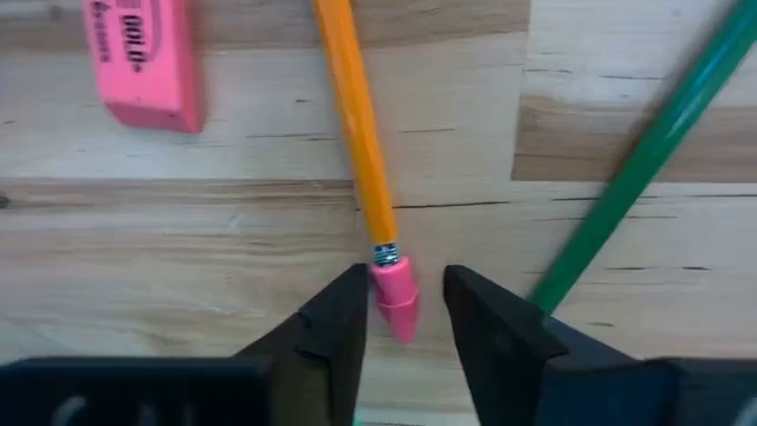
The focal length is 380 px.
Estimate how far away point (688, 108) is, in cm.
7.7
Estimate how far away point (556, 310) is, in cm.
9.8
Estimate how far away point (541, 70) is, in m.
0.076
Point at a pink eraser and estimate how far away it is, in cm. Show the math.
Pixel: (143, 59)
Edge pixels: (96, 70), (199, 61)
Size in the image = √((199 - 96)² + (70 - 61)²) = 103 px
Physical size ≈ 2.4 cm
Distance = focal length · physical size / size in the image = 380 · 2.4 / 103 = 8.9 cm
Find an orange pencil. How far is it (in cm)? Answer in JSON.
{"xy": [356, 118], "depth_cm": 8.2}
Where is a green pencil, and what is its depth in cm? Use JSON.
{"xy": [639, 178], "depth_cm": 8.2}
